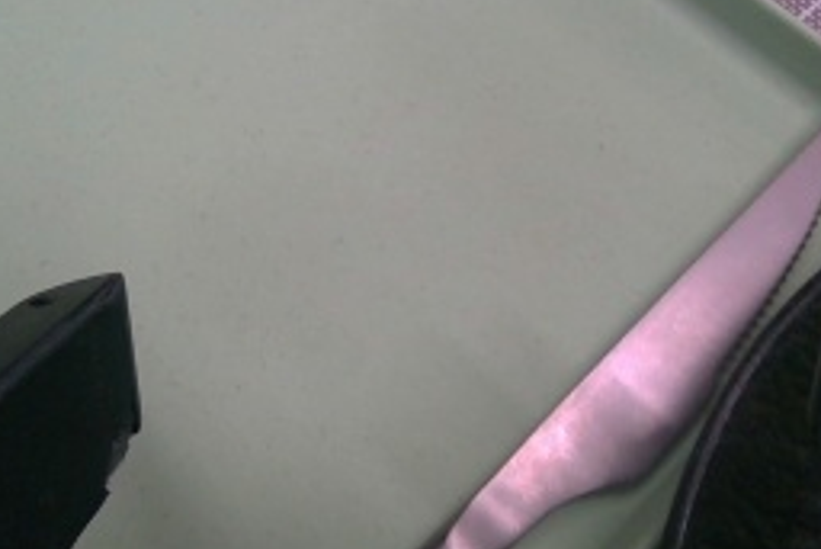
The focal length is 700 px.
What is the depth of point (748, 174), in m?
0.158
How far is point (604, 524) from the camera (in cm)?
13.3
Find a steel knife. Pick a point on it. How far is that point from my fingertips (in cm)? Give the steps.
Where the fingertips would meet: at (461, 296), depth ≈ 11.2 cm
Steel knife: at (626, 415), depth ≈ 13.8 cm
Ahead = object depth - fingertip depth = 13.8 - 11.2 = 2.6 cm
Right of the fingertips ≈ 3.5 cm
Down from the fingertips ≈ 2.5 cm
Distance = √(ahead² + right² + down²) = √(2.6² + 3.5² + 2.5²) = 5.0 cm
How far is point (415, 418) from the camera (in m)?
0.142
